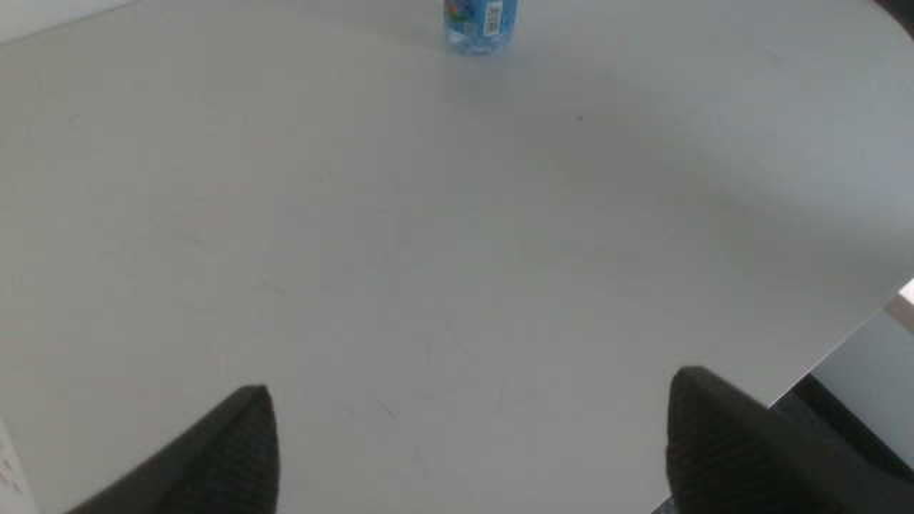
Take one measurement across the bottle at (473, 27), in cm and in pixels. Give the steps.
True size ≈ 5.9 cm
Edge pixels: (444, 27), (513, 27)
Size in the image = 513 - 444 = 69 px
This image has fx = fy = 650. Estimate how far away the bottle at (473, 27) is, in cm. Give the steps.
Depth = focal length · true size / size in the image = 650 · 5.9 / 69 = 55.6 cm
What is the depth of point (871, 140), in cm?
53.5
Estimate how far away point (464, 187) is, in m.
0.49
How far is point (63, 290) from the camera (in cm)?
42.5
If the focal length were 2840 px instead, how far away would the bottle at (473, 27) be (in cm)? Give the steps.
Depth = focal length · true size / size in the image = 2840 · 5.9 / 69 = 242.8 cm
